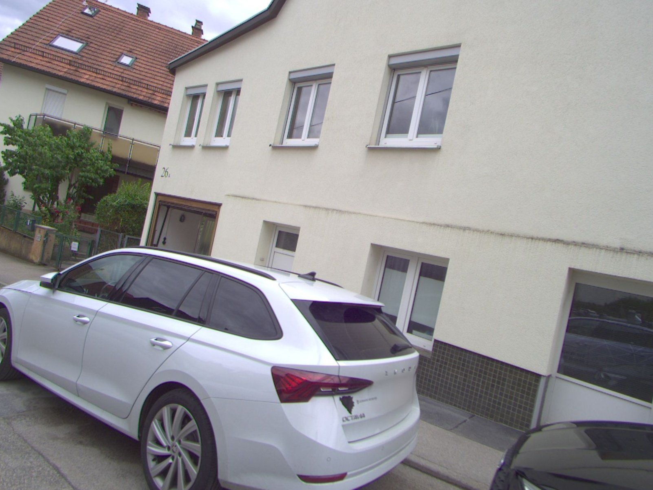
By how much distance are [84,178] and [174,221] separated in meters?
6.69

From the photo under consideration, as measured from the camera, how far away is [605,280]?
170 inches

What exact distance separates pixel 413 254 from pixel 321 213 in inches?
68.9

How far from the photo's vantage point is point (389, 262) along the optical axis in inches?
249

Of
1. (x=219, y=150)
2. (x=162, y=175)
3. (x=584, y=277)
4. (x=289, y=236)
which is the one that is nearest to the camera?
(x=584, y=277)

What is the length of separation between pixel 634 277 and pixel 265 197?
5859mm

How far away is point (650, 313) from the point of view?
407 centimetres

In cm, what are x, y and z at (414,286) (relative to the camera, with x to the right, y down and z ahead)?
(128, 58, 578)

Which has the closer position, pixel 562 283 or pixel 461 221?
pixel 562 283

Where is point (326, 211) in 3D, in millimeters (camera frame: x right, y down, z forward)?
(5, -529, 6680)

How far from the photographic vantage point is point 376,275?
6188 mm

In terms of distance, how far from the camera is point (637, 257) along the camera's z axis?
3.95 m

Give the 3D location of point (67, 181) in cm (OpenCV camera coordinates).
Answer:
(-1156, -272, 1850)

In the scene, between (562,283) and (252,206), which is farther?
(252,206)

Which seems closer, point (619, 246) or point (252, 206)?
point (619, 246)

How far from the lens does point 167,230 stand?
10.9 m

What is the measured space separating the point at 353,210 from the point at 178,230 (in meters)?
6.50

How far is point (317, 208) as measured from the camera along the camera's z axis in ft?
22.5

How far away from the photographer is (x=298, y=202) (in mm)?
7190

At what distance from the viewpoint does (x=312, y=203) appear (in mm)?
6966

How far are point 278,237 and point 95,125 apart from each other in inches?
606

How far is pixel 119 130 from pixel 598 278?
20.1m

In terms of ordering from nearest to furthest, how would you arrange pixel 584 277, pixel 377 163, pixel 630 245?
pixel 630 245 → pixel 584 277 → pixel 377 163
